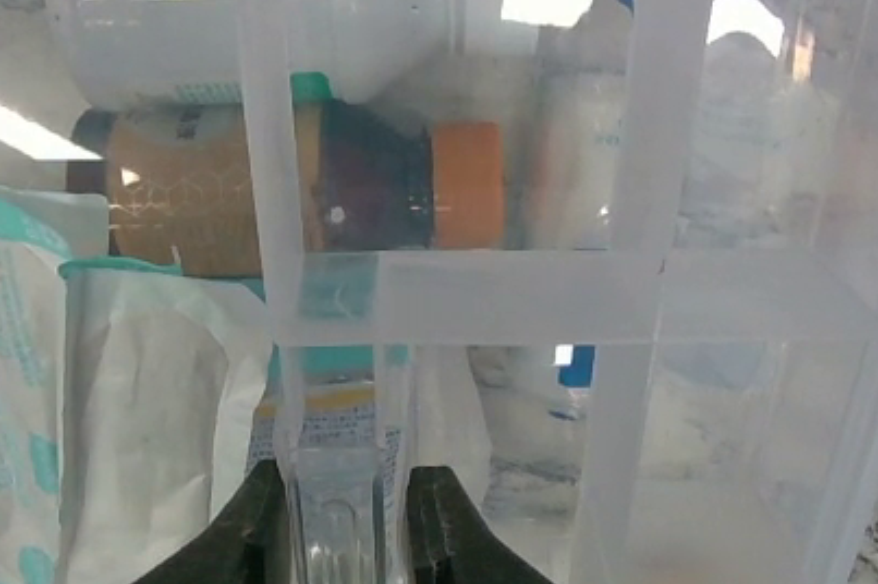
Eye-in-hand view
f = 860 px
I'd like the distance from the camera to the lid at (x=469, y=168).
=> Approximately 21cm.
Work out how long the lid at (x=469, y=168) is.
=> I'd put the lid at (x=469, y=168) at 3cm.
